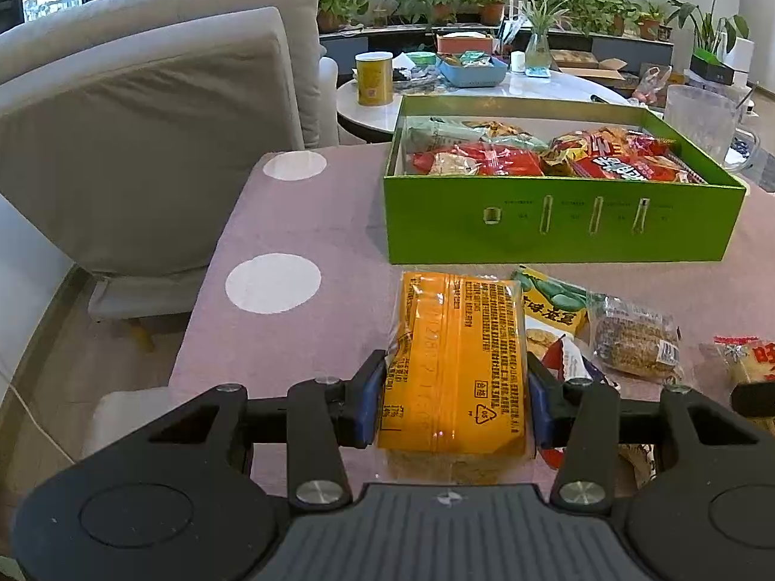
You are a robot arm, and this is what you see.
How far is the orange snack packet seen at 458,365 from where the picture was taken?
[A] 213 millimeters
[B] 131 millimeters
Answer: [B] 131 millimeters
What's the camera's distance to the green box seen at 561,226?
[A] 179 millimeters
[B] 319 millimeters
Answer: [B] 319 millimeters
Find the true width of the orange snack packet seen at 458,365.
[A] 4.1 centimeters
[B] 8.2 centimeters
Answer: [A] 4.1 centimeters
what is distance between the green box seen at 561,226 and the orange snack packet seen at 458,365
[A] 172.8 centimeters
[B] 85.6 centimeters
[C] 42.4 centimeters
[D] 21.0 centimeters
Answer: [D] 21.0 centimeters
